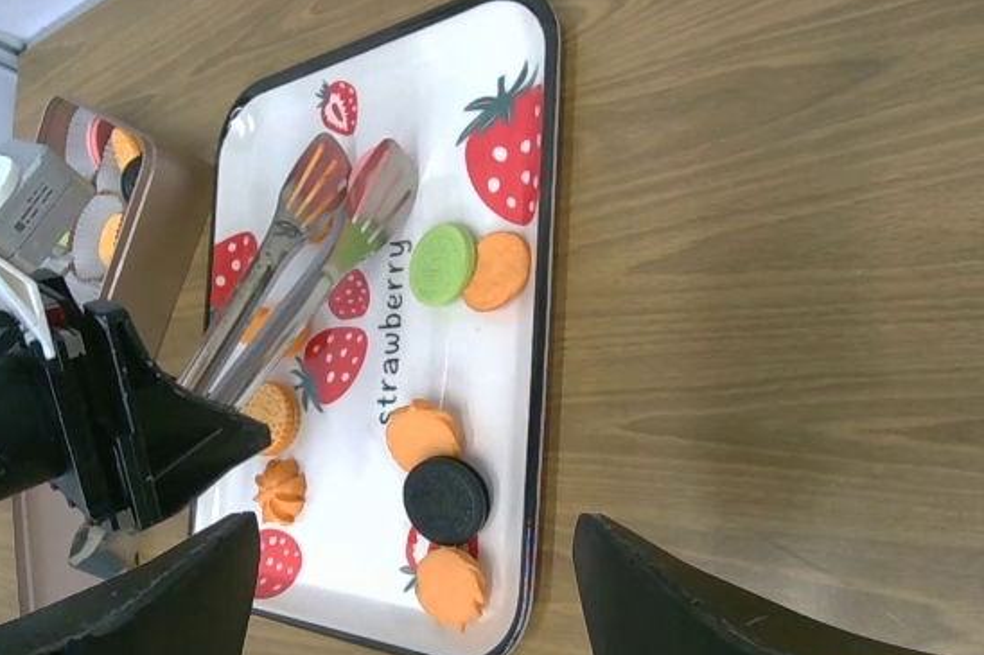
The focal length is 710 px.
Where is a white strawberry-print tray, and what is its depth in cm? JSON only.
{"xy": [435, 83], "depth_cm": 40.0}
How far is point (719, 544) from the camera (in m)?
0.296
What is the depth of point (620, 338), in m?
0.328
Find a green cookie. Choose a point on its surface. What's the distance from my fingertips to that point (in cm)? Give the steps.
Where the fingertips would meet: at (411, 499), depth ~ 14.9 cm
Green cookie: at (442, 261), depth ~ 37.6 cm
Ahead = object depth - fingertip depth = 37.6 - 14.9 = 22.7 cm
Right of the fingertips ~ 1.5 cm
Down from the fingertips ~ -10.1 cm
Straight-line distance = sqrt(ahead**2 + right**2 + down**2) = sqrt(22.7**2 + 1.5**2 + (-10.1)**2) = 24.9 cm
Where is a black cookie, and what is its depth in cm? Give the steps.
Position in the image: (448, 494)
Edges: (447, 456), (447, 544)
Span in pixels = 544 - 456 = 88 px
True span ~ 4.5 cm
Depth = focal length * true span / span in pixels = 710 * 4.5 / 88 = 36.3 cm
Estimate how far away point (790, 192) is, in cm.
28.8
